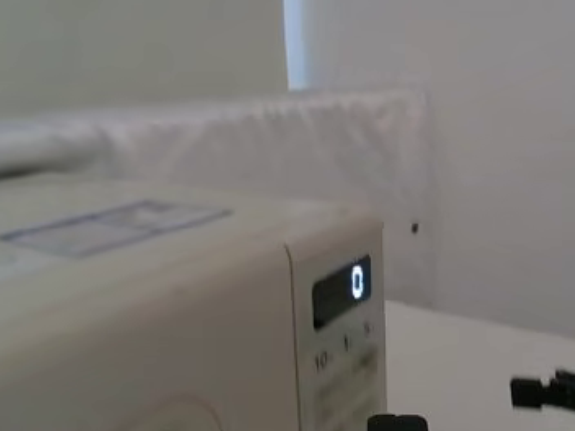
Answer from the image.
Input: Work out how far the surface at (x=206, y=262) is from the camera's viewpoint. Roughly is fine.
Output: Approximately 0.26 m.
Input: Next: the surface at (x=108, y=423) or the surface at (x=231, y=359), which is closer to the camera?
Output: Closer: the surface at (x=108, y=423)
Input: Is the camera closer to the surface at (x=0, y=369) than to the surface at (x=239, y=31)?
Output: yes
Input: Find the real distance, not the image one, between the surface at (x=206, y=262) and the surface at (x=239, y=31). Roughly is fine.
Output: roughly 0.71 m
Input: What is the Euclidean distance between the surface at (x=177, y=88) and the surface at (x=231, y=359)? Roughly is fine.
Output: Around 0.62 m.
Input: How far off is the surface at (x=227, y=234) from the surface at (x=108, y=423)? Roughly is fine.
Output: Estimated: 0.11 m.
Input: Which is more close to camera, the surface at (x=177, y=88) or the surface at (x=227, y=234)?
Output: The surface at (x=227, y=234) is the nearer one.
